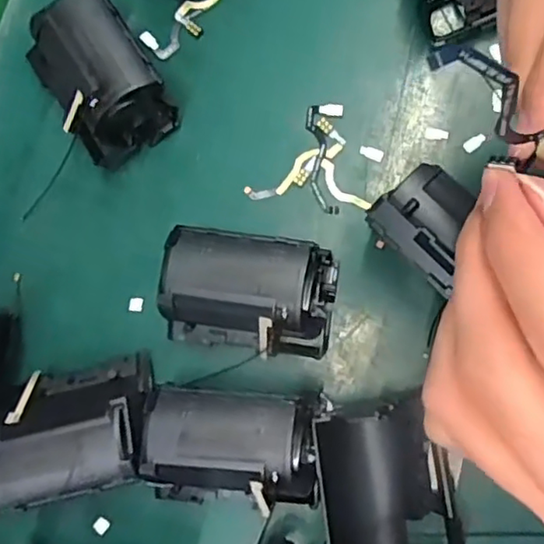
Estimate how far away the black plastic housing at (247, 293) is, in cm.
26.5
